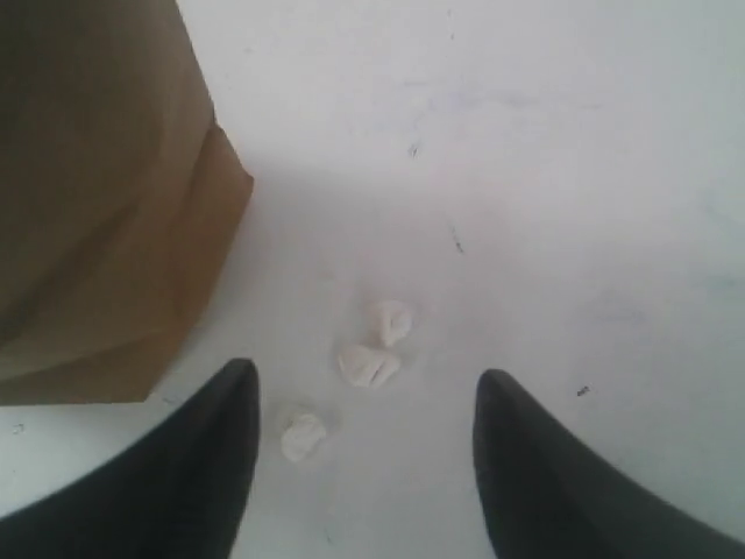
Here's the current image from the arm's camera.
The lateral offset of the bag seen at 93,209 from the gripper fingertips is 3.6 inches to the left.
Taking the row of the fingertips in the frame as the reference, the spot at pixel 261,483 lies below it.
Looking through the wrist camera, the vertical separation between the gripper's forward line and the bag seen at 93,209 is 0.8 inches up.
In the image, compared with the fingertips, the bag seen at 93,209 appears higher.
